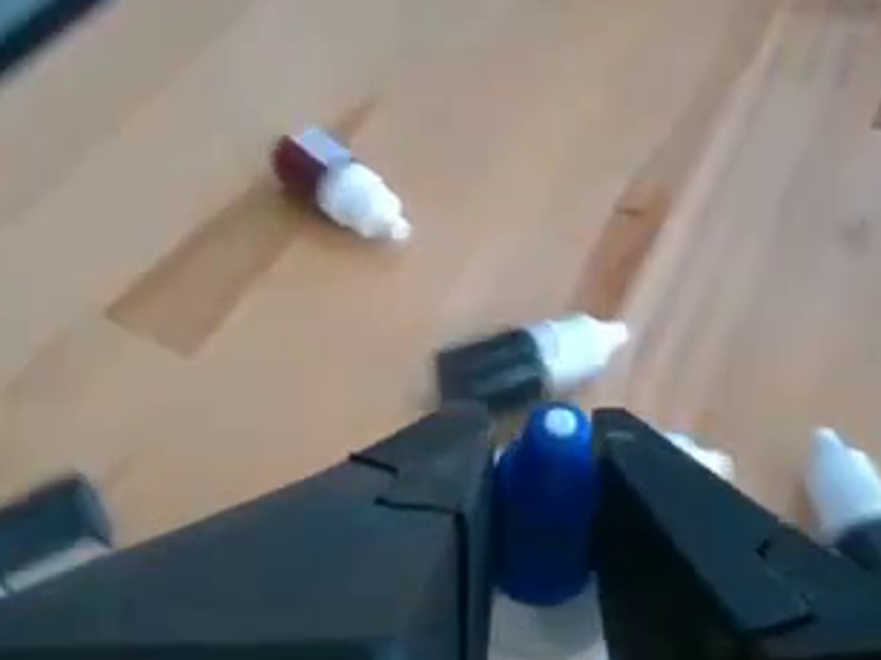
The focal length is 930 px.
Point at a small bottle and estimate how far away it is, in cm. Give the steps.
Location: (317, 167)
Opposite edges: (282, 141), (406, 240)
Size in the image = √((406 - 282)² + (240 - 141)²) = 159 px
Real size ≈ 4.7 cm
Depth = focal length × real size / size in the image = 930 × 4.7 / 159 = 27.5 cm
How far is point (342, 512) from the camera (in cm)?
7.0
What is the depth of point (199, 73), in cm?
32.1
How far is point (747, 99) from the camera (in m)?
0.309
